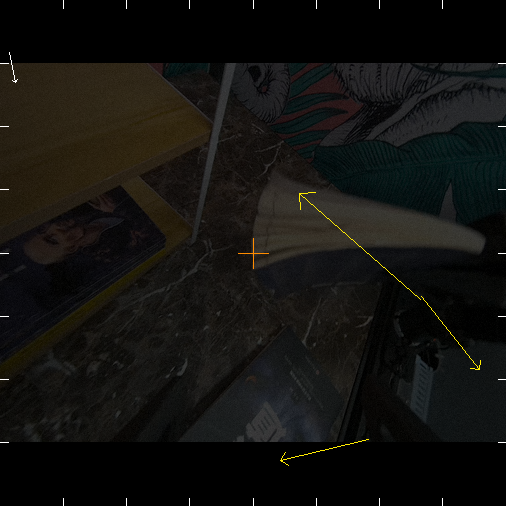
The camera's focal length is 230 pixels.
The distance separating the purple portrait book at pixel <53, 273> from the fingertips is 10.6 in.
